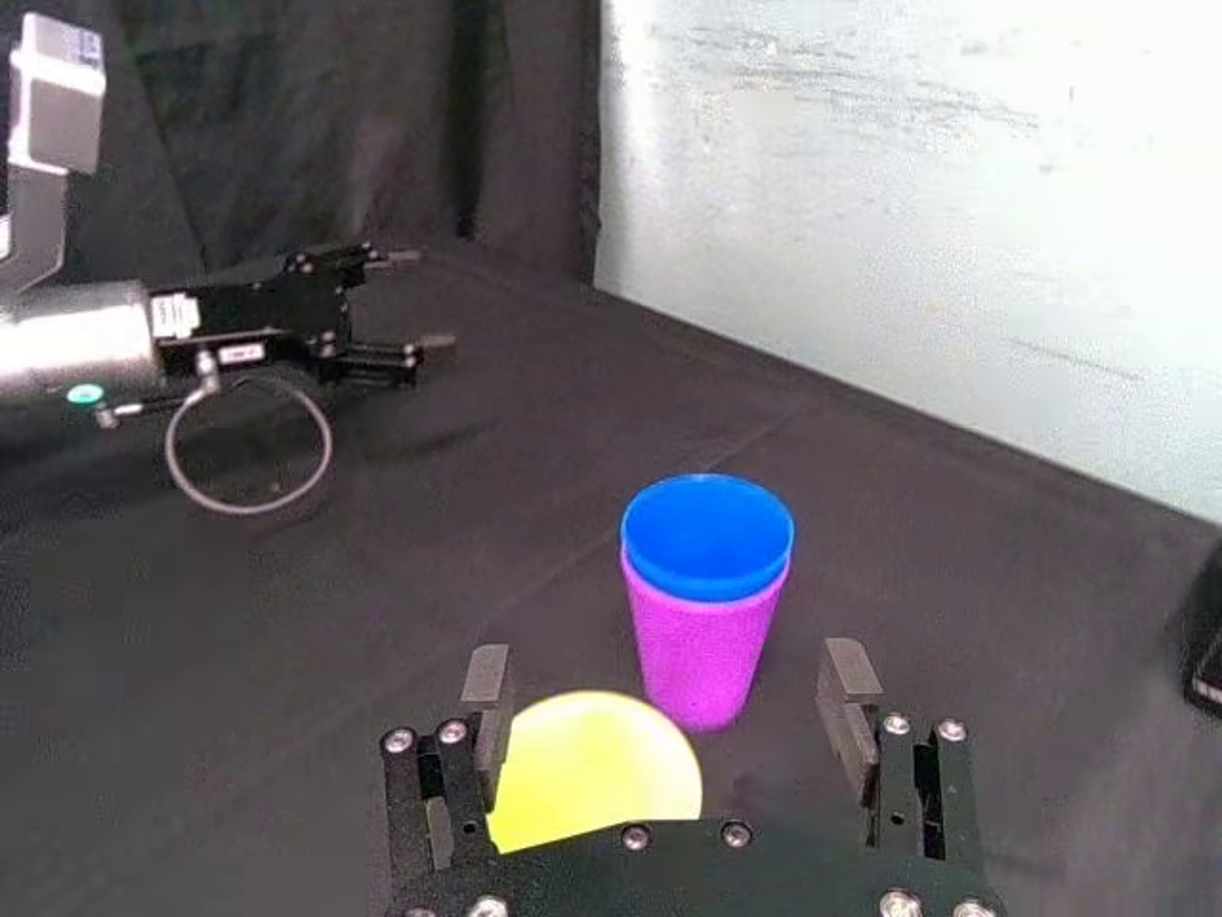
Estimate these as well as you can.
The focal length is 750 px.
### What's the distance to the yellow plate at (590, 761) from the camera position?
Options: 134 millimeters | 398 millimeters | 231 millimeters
231 millimeters

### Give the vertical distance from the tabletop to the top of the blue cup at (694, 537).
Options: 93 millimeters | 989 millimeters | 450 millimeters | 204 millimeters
93 millimeters

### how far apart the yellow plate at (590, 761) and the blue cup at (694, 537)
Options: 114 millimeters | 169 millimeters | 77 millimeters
114 millimeters

